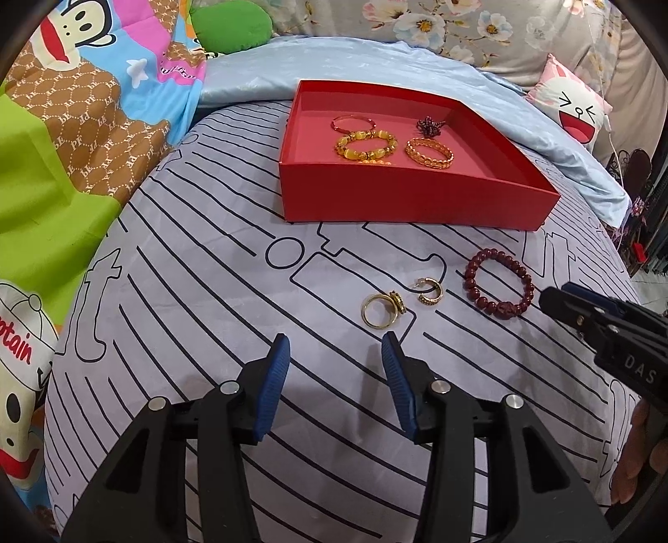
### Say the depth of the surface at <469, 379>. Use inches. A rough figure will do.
Approximately 5 in.

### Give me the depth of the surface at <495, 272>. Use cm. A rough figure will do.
Estimated at 17 cm.

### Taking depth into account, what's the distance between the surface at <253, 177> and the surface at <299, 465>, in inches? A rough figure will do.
Around 9 in, point to point.

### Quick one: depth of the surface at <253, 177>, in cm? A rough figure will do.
I'd say 21 cm.

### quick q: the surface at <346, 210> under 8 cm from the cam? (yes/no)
No

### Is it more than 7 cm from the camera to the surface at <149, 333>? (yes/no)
Yes

